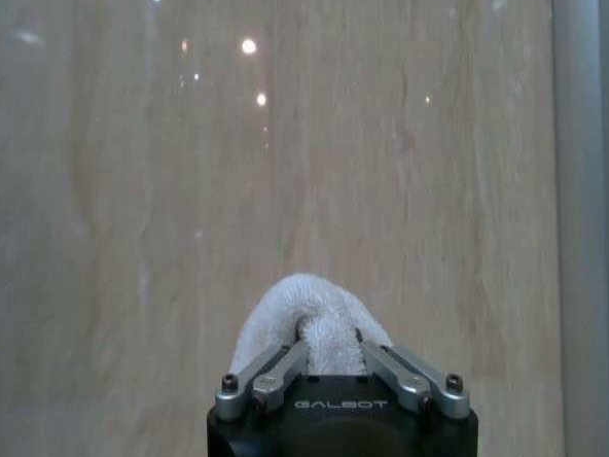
Check which of pixel (470, 192) and pixel (379, 415) is farther from the camera.
pixel (470, 192)
Camera distance of pixel (418, 410), in millimetres?
121
Estimate the distance from the camera to pixel (540, 119). Give it in millimetres.
292
Pixel (322, 360) is how far from the camera, in millimetres?
160
